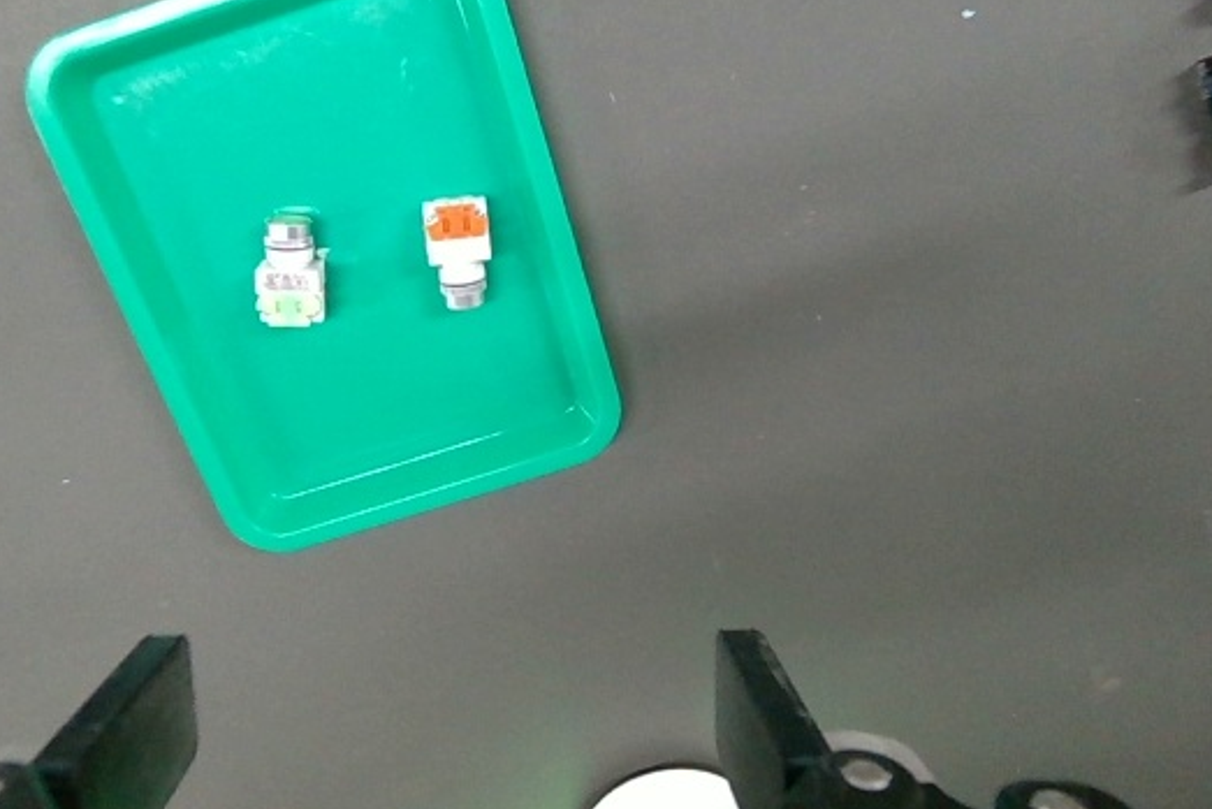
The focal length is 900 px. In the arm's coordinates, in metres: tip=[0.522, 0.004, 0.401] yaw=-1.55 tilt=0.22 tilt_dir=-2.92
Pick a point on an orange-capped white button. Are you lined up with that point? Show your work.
Orange-capped white button: pixel (457, 249)
Going straight down, the gripper lands at: (465, 262)
Gap right in the image ≈ -0.004 m
Gap up in the image ≈ 0.008 m
Image right, in the arm's axes = (cos(yaw), sin(yaw)) = (cos(-1.55), sin(-1.55)) = (0.021, -1.000)
Image up, in the arm's axes = (-sin(yaw), cos(yaw)) = (1.000, 0.021)
Move = gap right * image right + gap up * image up = -0.004 * (0.021, -1.000) + 0.008 * (1.000, 0.021) = (0.008, 0.004) m
New position = tip + move = (0.522, 0.004) + (0.008, 0.004) = (0.530, 0.008) m
Distance to move = sqrt(0.008^2 + 0.004^2) = 0.009 m
Lined up (within 0.02 m)? 0.009 < 0.02, so yes
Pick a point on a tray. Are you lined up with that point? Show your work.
Tray: pixel (392, 89)
Going straight down, the gripper lands at: (465, 262)
Gap right in the image ≈ -0.039 m
Gap up in the image ≈ 0.099 m
Image right, in the arm's axes = (cos(yaw), sin(yaw)) = (cos(-1.55), sin(-1.55)) = (0.021, -1.000)
Image up, in the arm's axes = (-sin(yaw), cos(yaw)) = (1.000, 0.021)
Move = gap right * image right + gap up * image up = -0.039 * (0.021, -1.000) + 0.099 * (1.000, 0.021) = (0.098, 0.041) m
New position = tip + move = (0.522, 0.004) + (0.098, 0.041) = (0.620, 0.045) m
Distance to move = sqrt(0.098^2 + 0.041^2) = 0.106 m
Lined up (within 0.02 m)? 0.106 >= 0.02, so no
